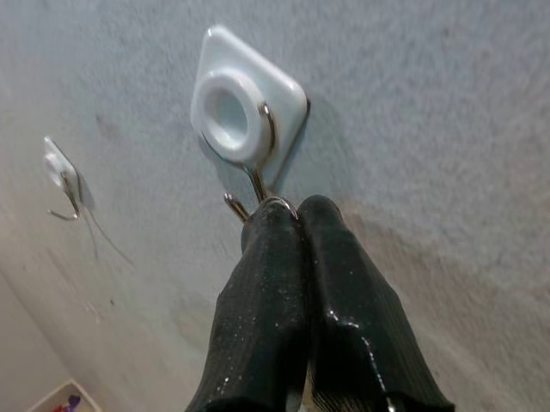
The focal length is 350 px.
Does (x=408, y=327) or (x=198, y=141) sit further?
(x=198, y=141)

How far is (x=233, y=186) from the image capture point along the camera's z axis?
13.9cm

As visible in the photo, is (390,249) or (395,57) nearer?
(395,57)

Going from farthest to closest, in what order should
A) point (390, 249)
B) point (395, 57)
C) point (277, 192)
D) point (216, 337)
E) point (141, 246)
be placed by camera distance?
point (141, 246), point (277, 192), point (390, 249), point (395, 57), point (216, 337)

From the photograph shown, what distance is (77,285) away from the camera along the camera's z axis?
44.3 centimetres

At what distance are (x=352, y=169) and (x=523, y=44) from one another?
4.7cm

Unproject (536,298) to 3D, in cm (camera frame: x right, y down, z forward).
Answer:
(6.2, 2.3, 8.1)

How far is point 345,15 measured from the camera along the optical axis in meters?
0.08

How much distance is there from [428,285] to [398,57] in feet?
0.21

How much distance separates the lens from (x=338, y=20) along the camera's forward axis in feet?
0.27

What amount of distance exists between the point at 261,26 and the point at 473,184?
0.07 metres

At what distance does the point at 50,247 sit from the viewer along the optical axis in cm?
45.4

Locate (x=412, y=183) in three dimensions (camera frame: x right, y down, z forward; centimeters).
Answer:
(3.6, -0.5, 8.9)

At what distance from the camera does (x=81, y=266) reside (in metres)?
0.38

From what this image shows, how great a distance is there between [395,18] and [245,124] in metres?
0.05

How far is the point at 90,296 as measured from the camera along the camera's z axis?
1.390ft

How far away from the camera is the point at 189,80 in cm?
12.9
